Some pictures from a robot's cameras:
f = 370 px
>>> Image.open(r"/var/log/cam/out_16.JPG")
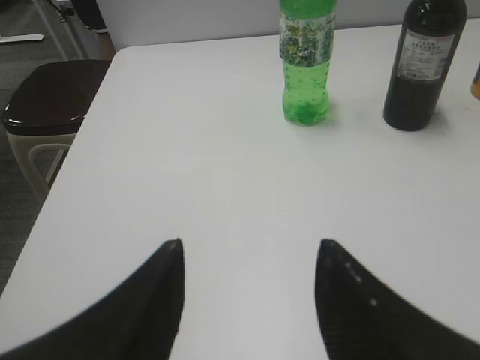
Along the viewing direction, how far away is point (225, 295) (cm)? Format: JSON {"answer_cm": 31.7}
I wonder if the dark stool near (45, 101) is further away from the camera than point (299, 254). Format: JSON {"answer": true}
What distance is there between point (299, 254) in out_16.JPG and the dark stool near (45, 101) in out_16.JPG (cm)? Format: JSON {"answer_cm": 65.6}
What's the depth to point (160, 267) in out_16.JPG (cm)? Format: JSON {"answer_cm": 9.5}
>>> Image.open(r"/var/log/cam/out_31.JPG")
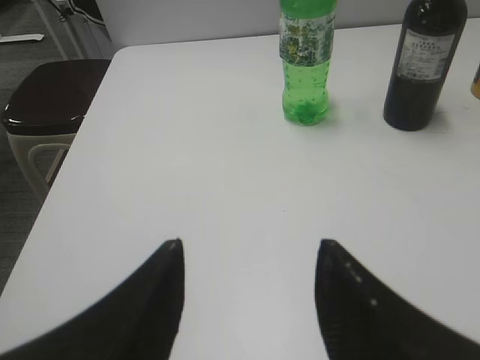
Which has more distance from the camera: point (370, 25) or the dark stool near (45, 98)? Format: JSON {"answer": "dark stool near (45, 98)"}
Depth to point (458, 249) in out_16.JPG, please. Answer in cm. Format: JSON {"answer_cm": 32.8}
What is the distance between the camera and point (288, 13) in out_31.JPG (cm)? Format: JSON {"answer_cm": 35.8}
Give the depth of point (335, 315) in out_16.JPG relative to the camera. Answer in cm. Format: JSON {"answer_cm": 10.0}
